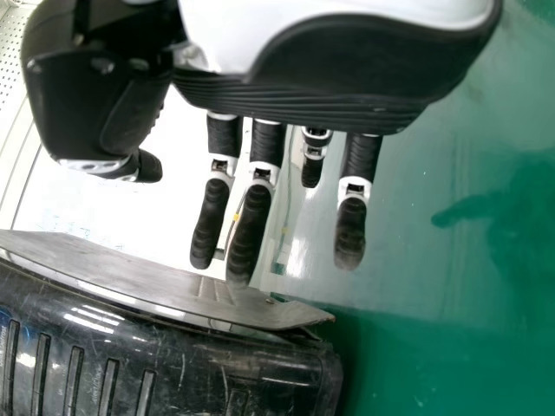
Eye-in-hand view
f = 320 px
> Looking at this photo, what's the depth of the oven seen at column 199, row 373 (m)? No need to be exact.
0.14 meters
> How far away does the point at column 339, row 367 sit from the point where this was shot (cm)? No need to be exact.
16 centimeters
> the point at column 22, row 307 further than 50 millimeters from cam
Yes
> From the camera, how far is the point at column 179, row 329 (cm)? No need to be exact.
14 centimeters
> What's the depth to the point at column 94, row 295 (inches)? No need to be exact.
5 inches
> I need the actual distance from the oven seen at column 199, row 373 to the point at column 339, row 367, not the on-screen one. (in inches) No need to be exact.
3 inches
